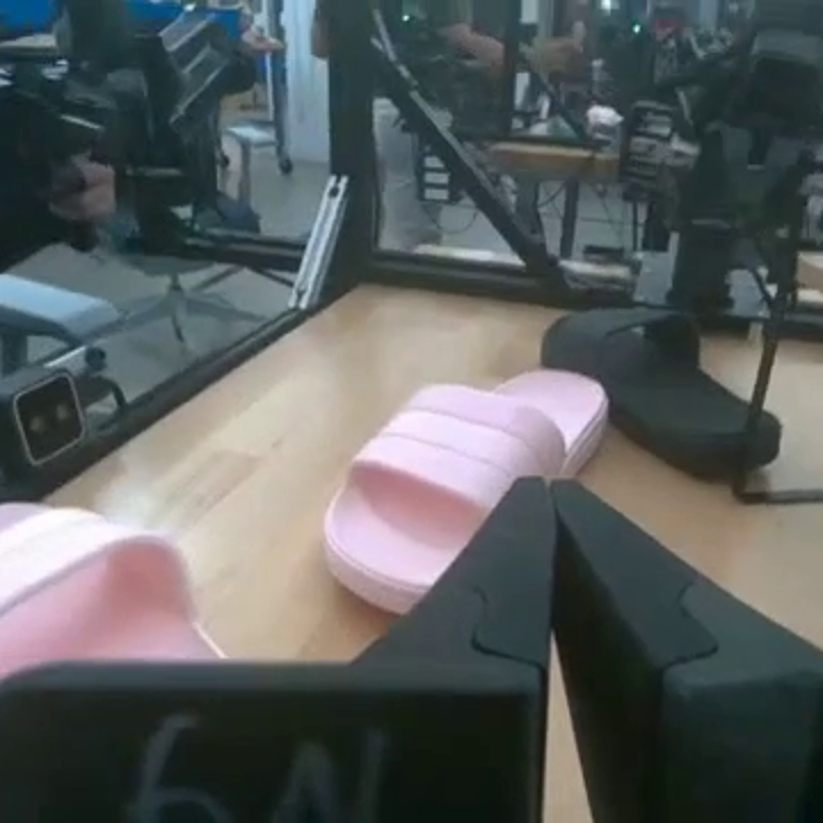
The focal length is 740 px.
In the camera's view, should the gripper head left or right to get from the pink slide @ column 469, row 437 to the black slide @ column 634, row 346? Right
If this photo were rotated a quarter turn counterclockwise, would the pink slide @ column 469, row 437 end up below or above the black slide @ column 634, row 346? Below
